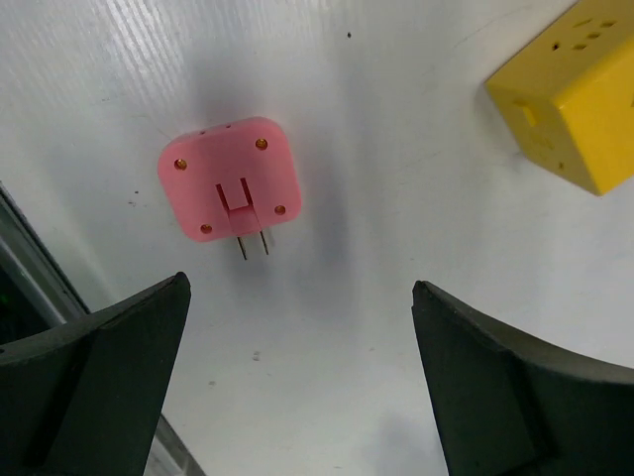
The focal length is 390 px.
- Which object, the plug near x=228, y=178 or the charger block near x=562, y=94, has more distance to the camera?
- The plug
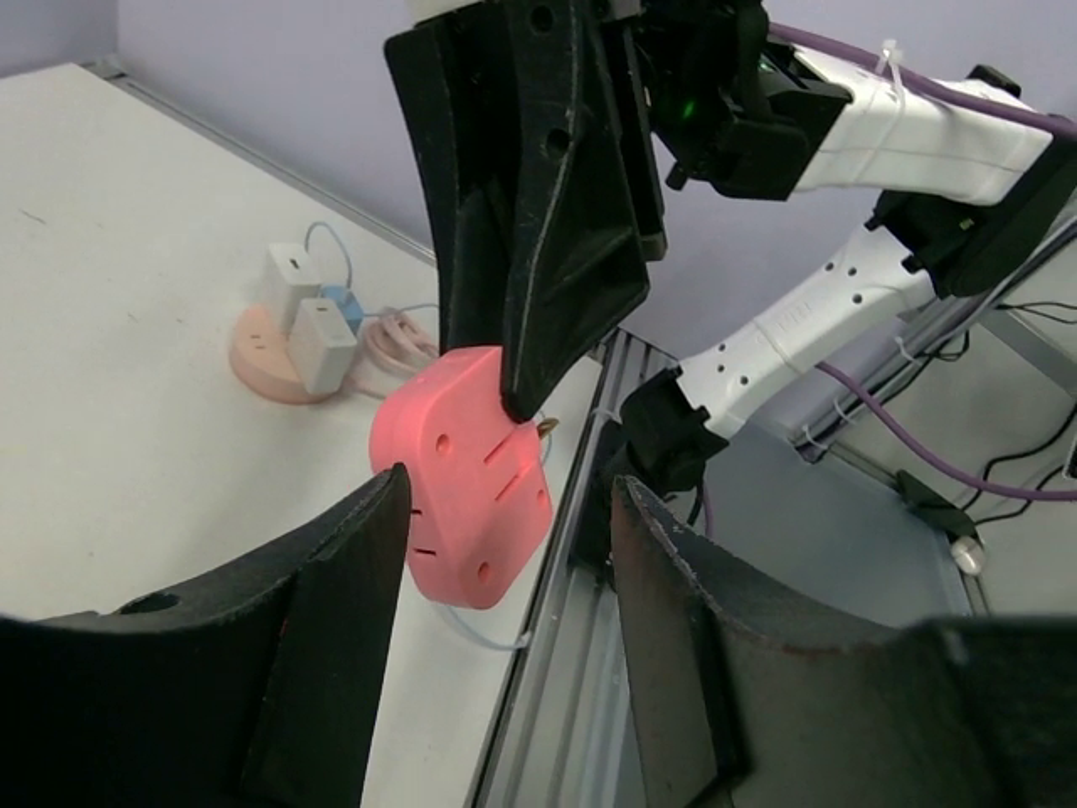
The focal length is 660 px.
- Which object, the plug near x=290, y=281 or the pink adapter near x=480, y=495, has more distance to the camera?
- The plug
